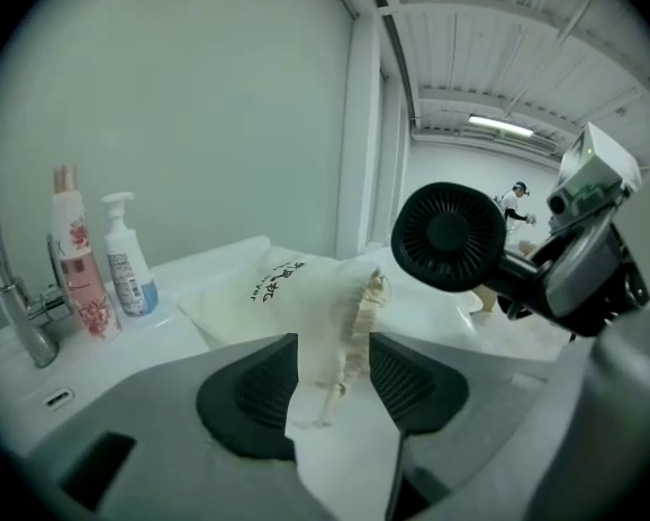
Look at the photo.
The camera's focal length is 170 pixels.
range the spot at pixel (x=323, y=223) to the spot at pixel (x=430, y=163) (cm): 360.5
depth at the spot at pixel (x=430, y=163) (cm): 302.7
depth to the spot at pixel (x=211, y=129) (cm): 35.4
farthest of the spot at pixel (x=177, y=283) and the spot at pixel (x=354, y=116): spot at pixel (x=354, y=116)
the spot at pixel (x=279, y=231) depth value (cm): 71.7
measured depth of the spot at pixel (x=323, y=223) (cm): 103.1
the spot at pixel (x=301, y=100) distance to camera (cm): 58.9
